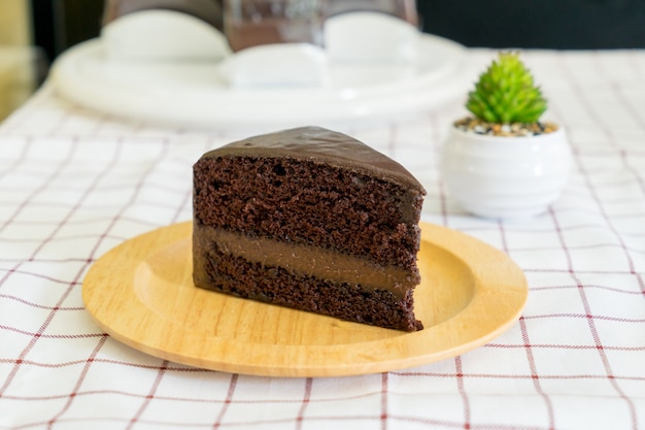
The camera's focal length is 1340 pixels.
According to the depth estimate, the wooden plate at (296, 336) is 60.0 centimetres from the camera.
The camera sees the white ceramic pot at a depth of 73.8 centimetres.
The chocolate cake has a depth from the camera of 62.8 centimetres.
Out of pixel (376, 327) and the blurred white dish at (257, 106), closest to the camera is pixel (376, 327).
